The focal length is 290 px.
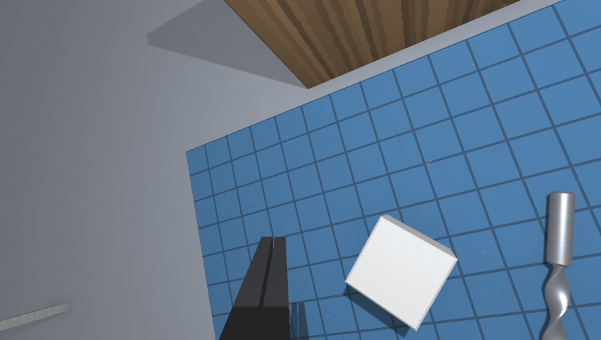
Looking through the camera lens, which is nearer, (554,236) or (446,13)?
(554,236)

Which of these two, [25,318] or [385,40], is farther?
[25,318]

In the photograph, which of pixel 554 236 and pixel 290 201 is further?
pixel 290 201

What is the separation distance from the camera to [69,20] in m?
1.61

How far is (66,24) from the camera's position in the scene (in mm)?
1611

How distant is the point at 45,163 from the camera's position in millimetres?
1540

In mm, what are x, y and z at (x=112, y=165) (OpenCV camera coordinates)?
(-861, -21, 1346)

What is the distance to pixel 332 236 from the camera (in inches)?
10.10

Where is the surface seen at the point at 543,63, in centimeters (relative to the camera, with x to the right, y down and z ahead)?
(17.6, -7.7, 21.3)

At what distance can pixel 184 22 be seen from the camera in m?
1.28

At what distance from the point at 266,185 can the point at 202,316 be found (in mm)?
999

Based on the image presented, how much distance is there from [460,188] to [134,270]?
4.429ft

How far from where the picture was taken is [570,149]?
0.663 ft

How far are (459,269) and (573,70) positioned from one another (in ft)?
0.53

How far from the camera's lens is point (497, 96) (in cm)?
22.2

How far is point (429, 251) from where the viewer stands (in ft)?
0.59

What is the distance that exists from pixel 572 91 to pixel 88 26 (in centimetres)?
197.6
